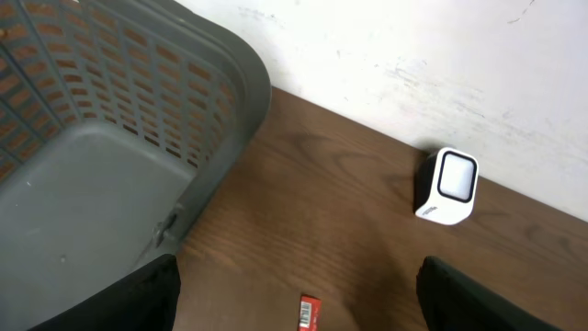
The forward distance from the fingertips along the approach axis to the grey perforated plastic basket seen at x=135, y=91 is 315 mm.
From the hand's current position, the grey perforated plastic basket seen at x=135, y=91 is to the left.
